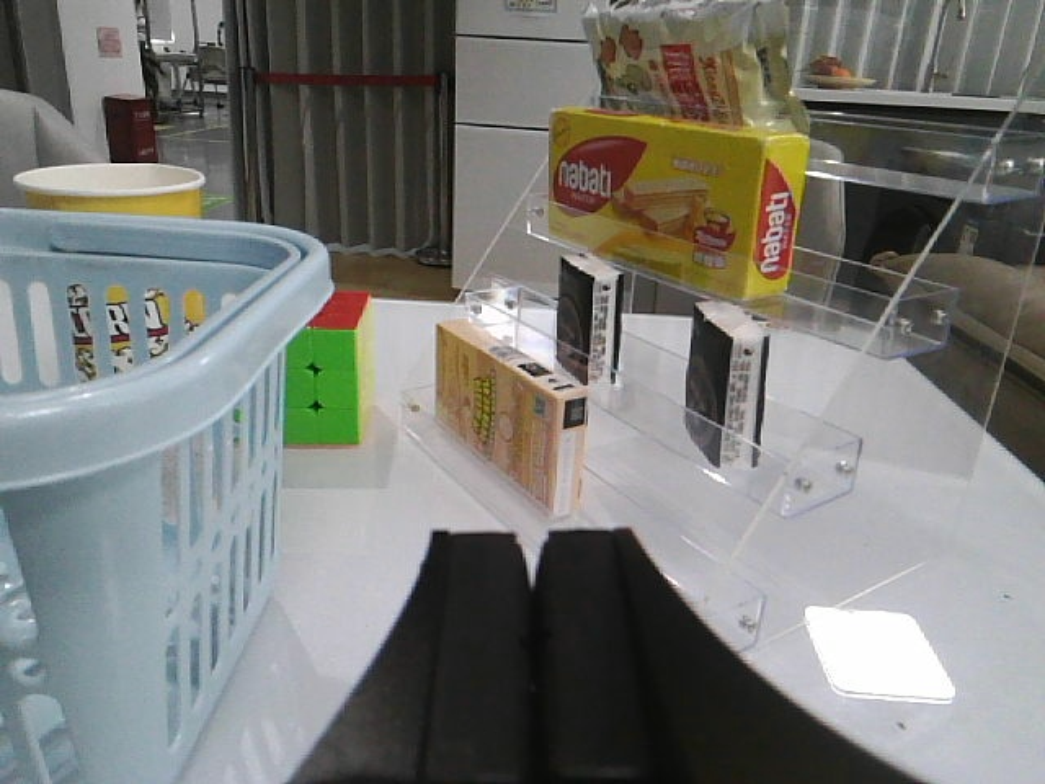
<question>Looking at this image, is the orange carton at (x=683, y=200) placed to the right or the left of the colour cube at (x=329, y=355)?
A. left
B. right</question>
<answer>B</answer>
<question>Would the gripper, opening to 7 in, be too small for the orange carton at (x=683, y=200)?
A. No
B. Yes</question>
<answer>A</answer>
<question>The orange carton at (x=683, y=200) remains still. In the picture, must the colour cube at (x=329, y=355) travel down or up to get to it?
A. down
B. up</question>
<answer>B</answer>
